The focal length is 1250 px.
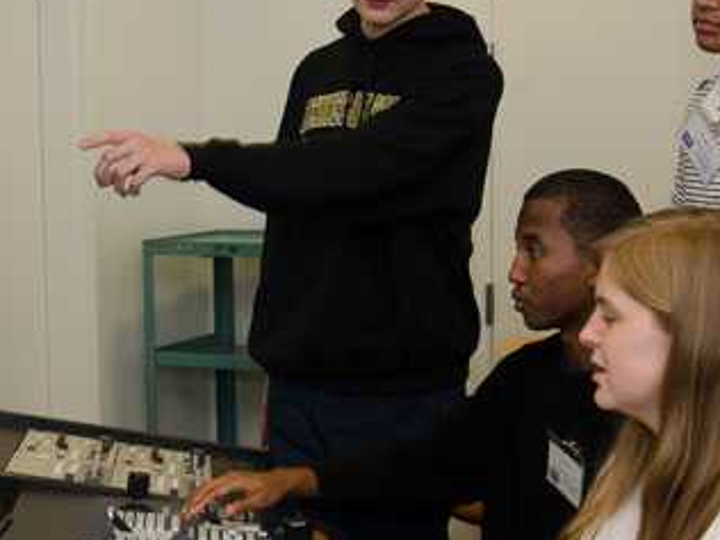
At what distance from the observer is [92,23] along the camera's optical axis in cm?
308

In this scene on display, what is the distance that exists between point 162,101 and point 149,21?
0.75ft

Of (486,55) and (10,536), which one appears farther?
(486,55)

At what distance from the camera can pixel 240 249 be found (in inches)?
129

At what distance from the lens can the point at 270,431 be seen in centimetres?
202

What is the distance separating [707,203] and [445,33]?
58 centimetres

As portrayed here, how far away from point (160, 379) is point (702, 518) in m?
2.47

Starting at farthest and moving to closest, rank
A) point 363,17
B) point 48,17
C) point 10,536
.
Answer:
point 48,17
point 363,17
point 10,536

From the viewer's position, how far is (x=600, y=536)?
1.40m

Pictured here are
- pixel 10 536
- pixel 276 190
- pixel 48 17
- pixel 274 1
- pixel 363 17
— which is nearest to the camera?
pixel 10 536

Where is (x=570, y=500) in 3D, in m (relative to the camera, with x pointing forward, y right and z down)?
(1.75, 0.29, 0.32)

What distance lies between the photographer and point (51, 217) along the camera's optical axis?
10.3 feet

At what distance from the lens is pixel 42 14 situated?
120 inches

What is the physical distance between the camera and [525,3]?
11.4 feet

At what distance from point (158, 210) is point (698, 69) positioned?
1504 millimetres

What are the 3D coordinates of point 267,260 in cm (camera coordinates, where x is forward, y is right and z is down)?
(203, -15, -1)

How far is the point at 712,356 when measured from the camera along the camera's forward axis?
1300 mm

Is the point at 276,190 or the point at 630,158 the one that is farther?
the point at 630,158

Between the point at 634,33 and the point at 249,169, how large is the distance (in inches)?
79.8

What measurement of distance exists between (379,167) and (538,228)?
25cm

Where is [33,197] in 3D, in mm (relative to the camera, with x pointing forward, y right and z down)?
(3093, -824, -185)

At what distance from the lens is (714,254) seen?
1.32m

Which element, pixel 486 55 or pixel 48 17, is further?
pixel 48 17
